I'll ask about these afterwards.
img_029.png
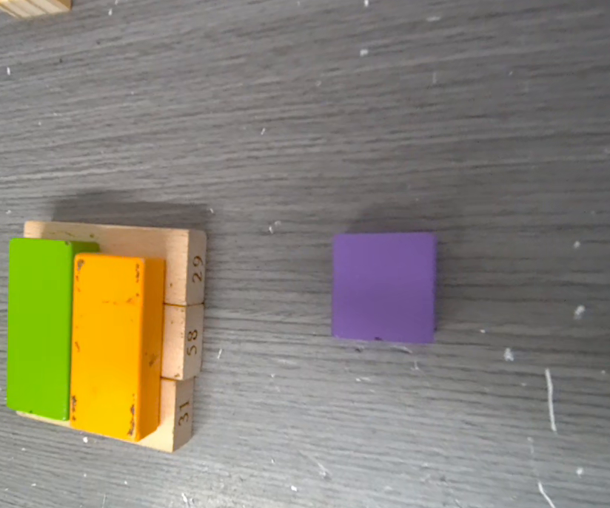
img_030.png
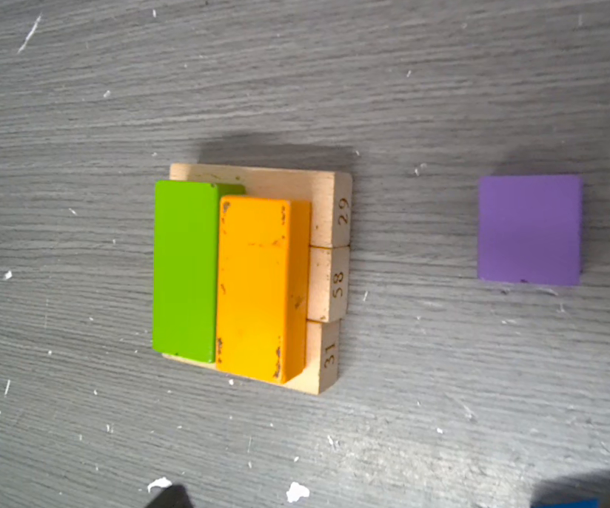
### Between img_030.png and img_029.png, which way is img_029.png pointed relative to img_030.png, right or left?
right

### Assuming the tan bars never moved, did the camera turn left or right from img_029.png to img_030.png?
left

